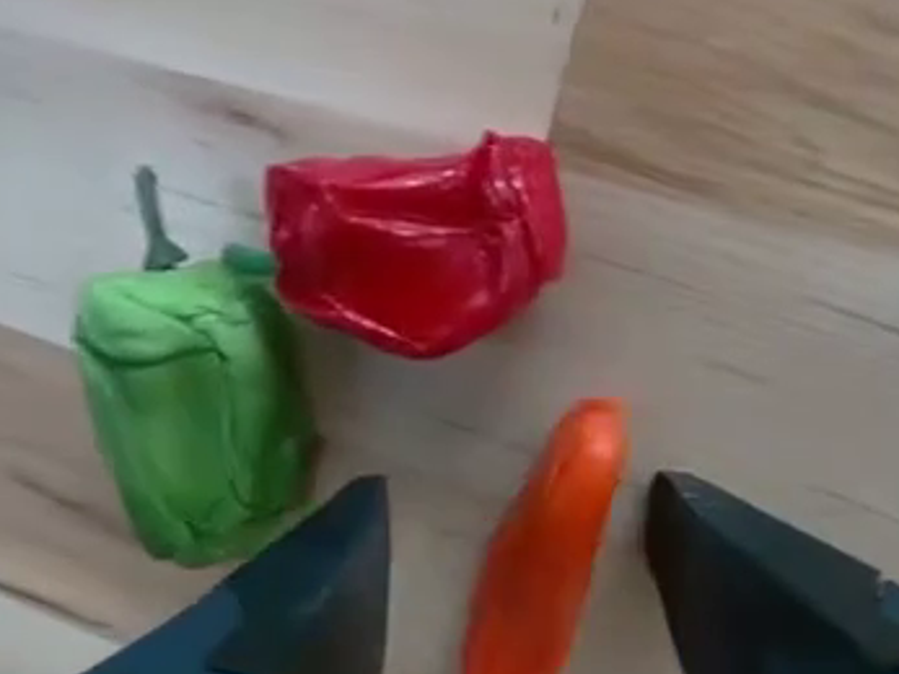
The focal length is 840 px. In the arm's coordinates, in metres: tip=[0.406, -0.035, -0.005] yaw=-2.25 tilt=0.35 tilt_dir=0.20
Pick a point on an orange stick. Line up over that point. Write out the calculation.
Orange stick: pixel (522, 579)
Going straight down, the gripper lands at: (541, 511)
Error right in the image ≈ -0.002 m
Error up in the image ≈ -0.008 m
Image right, in the arm's axes = (cos(yaw), sin(yaw)) = (cos(-2.25), sin(-2.25)) = (-0.628, -0.778)
Image up, in the arm's axes = (-sin(yaw), cos(yaw)) = (0.778, -0.628)
Move = error right × image right + error up × image up = -0.002 × (-0.628, -0.778) + (-0.008) × (0.778, -0.628) = (-0.005, 0.007) m
Goal = tip + move = (0.406, -0.035) + (-0.005, 0.007) = (0.401, -0.028) m
Length of the move = √((-0.005)² + 0.007²) = 0.009 m
Lined up before moving (within 0.02 m)? 0.009 < 0.02, so yes
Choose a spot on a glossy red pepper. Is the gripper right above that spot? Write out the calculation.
Glossy red pepper: pixel (413, 237)
Going straight down, the gripper lands at: (541, 511)
Error right in the image ≈ -0.011 m
Error up in the image ≈ 0.035 m
Image right, in the arm's axes = (cos(yaw), sin(yaw)) = (cos(-2.25), sin(-2.25)) = (-0.628, -0.778)
Image up, in the arm's axes = (-sin(yaw), cos(yaw)) = (0.778, -0.628)
Move = error right × image right + error up × image up = -0.011 × (-0.628, -0.778) + 0.035 × (0.778, -0.628) = (0.034, -0.013) m
Goal = tip + move = (0.406, -0.035) + (0.034, -0.013) = (0.440, -0.048) m
Length of the move = √(0.034² + (-0.013)²) = 0.036 m
Lined up (within 0.02 m)? 0.036 ≥ 0.02, so no
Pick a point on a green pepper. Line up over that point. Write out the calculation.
Green pepper: pixel (198, 405)
Going straight down, the gripper lands at: (541, 511)
Error right in the image ≈ -0.039 m
Error up in the image ≈ 0.015 m
Image right, in the arm's axes = (cos(yaw), sin(yaw)) = (cos(-2.25), sin(-2.25)) = (-0.628, -0.778)
Image up, in the arm's axes = (-sin(yaw), cos(yaw)) = (0.778, -0.628)
Move = error right × image right + error up × image up = -0.039 × (-0.628, -0.778) + 0.015 × (0.778, -0.628) = (0.036, 0.021) m
Goal = tip + move = (0.406, -0.035) + (0.036, 0.021) = (0.442, -0.014) m
Length of the move = √(0.036² + 0.021²) = 0.042 m
Lined up before moving (within 0.02 m)? 0.042 ≥ 0.02, so no
